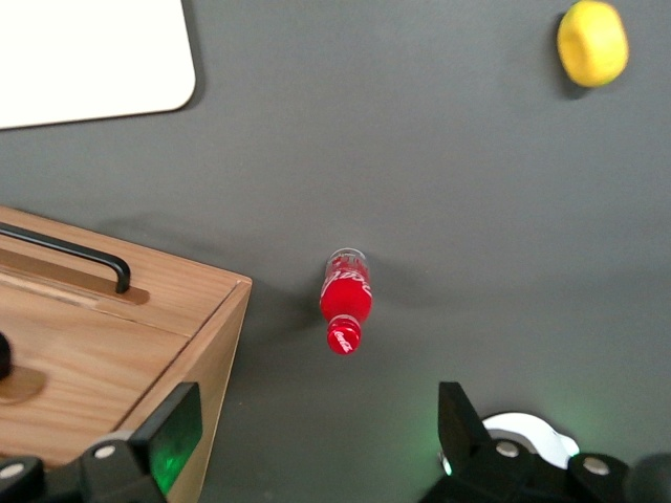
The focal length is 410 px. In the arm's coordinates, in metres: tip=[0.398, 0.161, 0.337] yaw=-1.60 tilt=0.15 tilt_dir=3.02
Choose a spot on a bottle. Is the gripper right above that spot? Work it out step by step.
Bottle: pixel (346, 301)
Spot straight below the gripper: (336, 217)
Offset right in the picture ≈ 0.011 m
Offset up in the picture ≈ -0.055 m
Picture right, in the arm's axes = (cos(yaw), sin(yaw)) = (cos(-1.60), sin(-1.60)) = (-0.029, -1.000)
Picture up, in the arm's axes = (-sin(yaw), cos(yaw)) = (1.000, -0.029)
Move = offset right × picture right + offset up × picture up = 0.011 × (-0.029, -1.000) + (-0.055) × (1.000, -0.029) = (-0.055, -0.009) m
Target = tip + move = (0.398, 0.161) + (-0.055, -0.009) = (0.343, 0.152) m
Length of the move = √((-0.055)² + (-0.009)²) = 0.056 m
Lined up (within 0.02 m)? 0.056 ≥ 0.02, so no
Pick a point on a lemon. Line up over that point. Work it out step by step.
Lemon: pixel (592, 44)
Spot straight below the gripper: (336, 217)
Offset right in the picture ≈ 0.253 m
Offset up in the picture ≈ 0.174 m
Picture right, in the arm's axes = (cos(yaw), sin(yaw)) = (cos(-1.60), sin(-1.60)) = (-0.029, -1.000)
Picture up, in the arm's axes = (-sin(yaw), cos(yaw)) = (1.000, -0.029)
Move = offset right × picture right + offset up × picture up = 0.253 × (-0.029, -1.000) + 0.174 × (1.000, -0.029) = (0.167, -0.258) m
Target = tip + move = (0.398, 0.161) + (0.167, -0.258) = (0.565, -0.097) m
Length of the move = √(0.167² + (-0.258)²) = 0.307 m
Lined up to begin with (within 0.02 m)? 0.307 ≥ 0.02, so no
